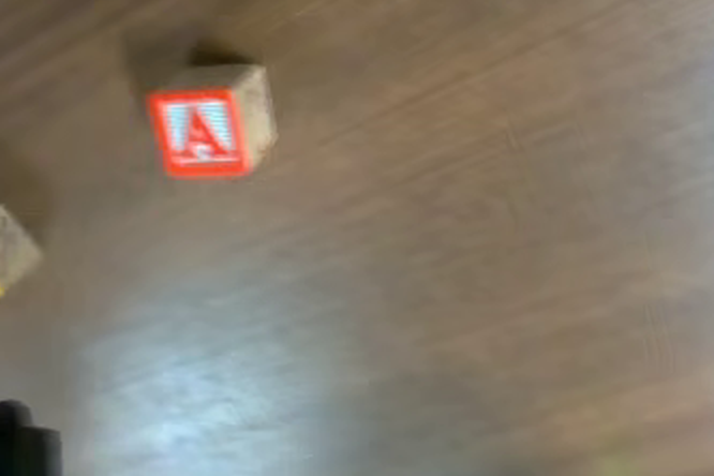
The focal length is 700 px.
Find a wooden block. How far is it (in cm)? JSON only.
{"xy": [213, 108], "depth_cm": 22.9}
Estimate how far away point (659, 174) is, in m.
0.244
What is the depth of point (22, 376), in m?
0.353
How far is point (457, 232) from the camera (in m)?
0.269
